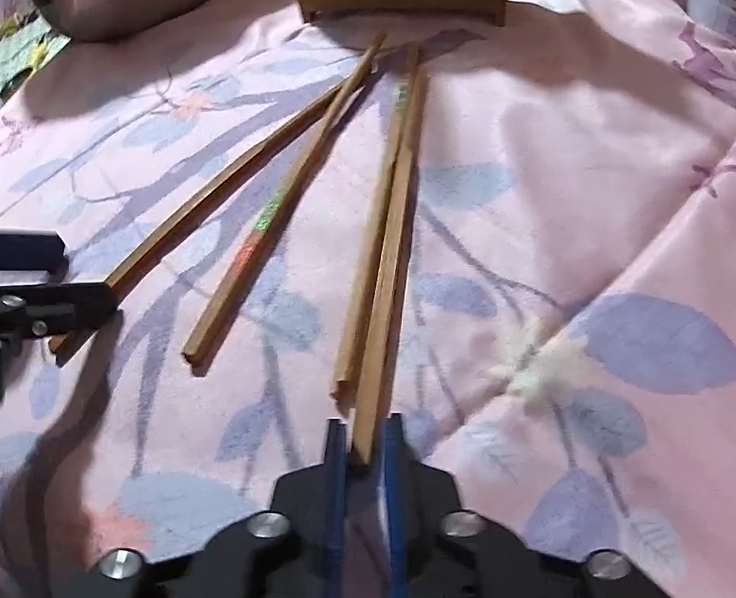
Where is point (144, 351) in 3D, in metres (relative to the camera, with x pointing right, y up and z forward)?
(-0.079, -0.018, 0.155)

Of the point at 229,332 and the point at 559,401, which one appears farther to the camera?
the point at 229,332

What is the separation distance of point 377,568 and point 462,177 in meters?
0.14

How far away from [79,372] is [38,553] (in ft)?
0.23

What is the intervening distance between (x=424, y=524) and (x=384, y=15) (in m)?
0.31

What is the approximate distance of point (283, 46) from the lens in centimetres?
27.5

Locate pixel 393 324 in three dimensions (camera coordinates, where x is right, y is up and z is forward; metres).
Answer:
(0.008, -0.008, 0.148)

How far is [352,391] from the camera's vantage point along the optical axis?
0.14 m

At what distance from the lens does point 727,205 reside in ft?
0.52

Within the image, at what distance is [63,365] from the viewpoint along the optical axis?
156mm

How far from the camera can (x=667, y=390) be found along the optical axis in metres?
0.12

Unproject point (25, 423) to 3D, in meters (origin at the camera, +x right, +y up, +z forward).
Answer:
(-0.129, -0.046, 0.141)

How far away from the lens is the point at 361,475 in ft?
0.40

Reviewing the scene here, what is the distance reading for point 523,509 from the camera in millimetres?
110

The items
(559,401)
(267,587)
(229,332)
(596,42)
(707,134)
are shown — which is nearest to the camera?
(267,587)

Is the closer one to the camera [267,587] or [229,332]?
[267,587]

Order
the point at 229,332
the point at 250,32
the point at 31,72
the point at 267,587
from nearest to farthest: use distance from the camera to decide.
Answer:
1. the point at 267,587
2. the point at 229,332
3. the point at 250,32
4. the point at 31,72

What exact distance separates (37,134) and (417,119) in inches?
11.23

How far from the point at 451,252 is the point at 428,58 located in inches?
5.66

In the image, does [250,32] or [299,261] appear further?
[250,32]

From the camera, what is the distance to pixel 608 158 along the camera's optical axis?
179mm

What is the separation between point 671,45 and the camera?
239 millimetres

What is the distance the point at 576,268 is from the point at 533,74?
0.431 feet
